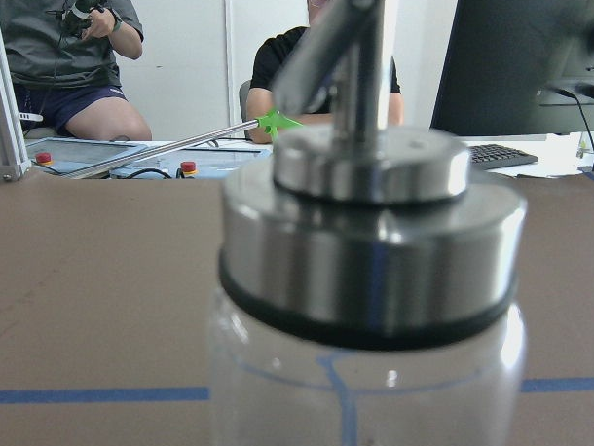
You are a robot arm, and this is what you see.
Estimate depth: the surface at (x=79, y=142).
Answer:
I'd estimate 111.3 centimeters.
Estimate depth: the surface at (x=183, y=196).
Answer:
I'd estimate 55.8 centimeters.
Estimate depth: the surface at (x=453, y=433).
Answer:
I'd estimate 23.4 centimeters.
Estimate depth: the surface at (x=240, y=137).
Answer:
I'd estimate 131.8 centimeters.
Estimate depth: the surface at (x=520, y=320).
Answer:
I'd estimate 32.0 centimeters.
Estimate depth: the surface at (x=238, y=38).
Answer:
I'd estimate 230.6 centimeters.
